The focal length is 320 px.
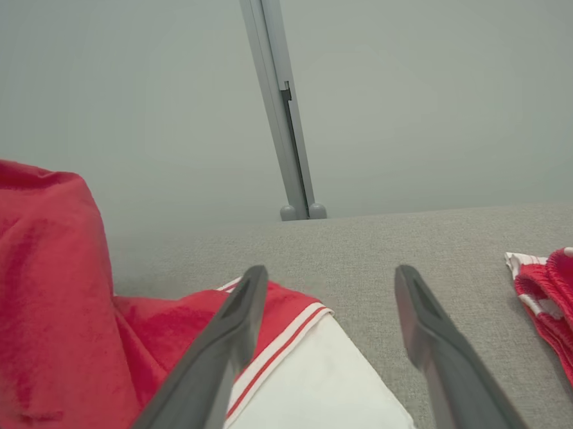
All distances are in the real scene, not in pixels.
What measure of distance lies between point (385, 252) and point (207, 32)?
0.55m

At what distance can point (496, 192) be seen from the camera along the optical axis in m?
0.64

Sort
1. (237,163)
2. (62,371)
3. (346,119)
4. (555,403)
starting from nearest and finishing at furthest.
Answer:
(555,403), (62,371), (346,119), (237,163)

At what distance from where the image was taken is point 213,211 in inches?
32.77

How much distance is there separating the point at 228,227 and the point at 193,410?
1.312ft

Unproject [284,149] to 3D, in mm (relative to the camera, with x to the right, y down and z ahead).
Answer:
(-3, -143, 720)

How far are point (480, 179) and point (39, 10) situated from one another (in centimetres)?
94.6

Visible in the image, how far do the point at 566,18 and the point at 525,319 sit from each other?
567mm

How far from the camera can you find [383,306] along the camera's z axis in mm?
243

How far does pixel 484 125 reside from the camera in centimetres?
58.7

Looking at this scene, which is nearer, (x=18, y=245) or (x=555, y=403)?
(x=555, y=403)

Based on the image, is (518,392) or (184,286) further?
(184,286)

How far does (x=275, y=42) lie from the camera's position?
62.0 centimetres

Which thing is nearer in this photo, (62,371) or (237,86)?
(62,371)

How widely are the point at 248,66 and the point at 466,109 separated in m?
0.43

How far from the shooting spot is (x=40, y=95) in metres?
0.77

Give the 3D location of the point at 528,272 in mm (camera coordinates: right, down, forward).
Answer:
(171, 41, 201)

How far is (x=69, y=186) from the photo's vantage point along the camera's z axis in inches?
10.43

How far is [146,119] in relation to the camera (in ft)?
2.46

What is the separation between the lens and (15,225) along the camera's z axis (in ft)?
0.74

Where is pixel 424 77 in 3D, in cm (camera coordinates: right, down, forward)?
(25.3, -25.3, 57.8)

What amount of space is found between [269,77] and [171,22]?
0.658 feet

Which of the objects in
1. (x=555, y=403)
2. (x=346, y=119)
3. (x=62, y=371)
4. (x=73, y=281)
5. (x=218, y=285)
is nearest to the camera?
(x=555, y=403)
